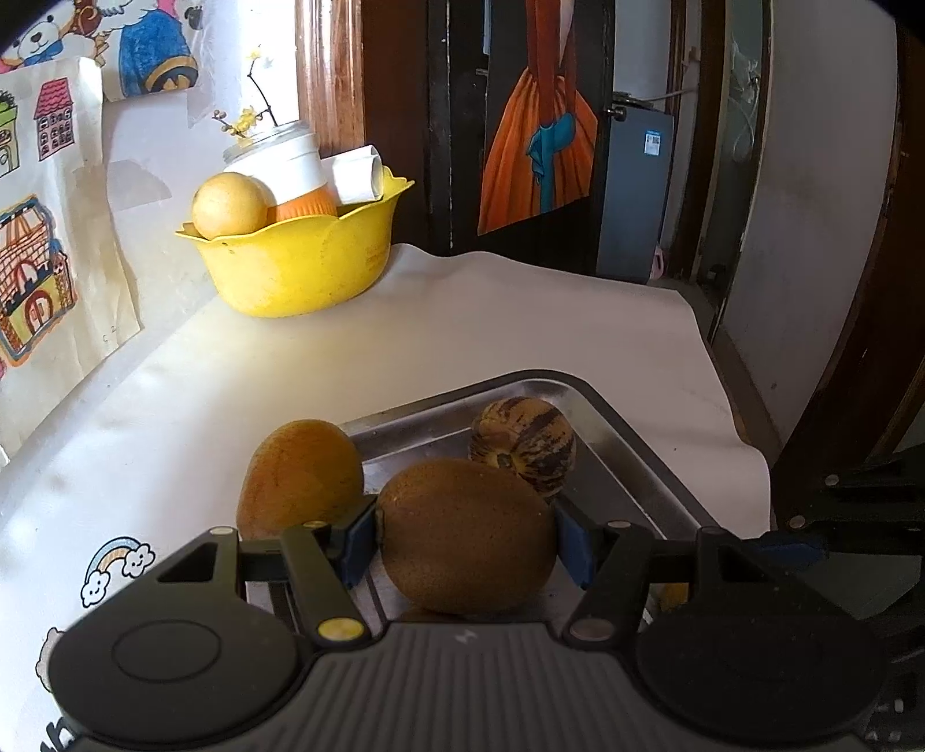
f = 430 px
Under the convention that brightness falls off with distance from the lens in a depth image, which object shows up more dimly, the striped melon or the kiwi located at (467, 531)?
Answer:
the striped melon
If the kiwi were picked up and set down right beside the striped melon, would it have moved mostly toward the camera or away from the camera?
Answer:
away from the camera
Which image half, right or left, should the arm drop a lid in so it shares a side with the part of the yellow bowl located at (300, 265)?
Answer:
left
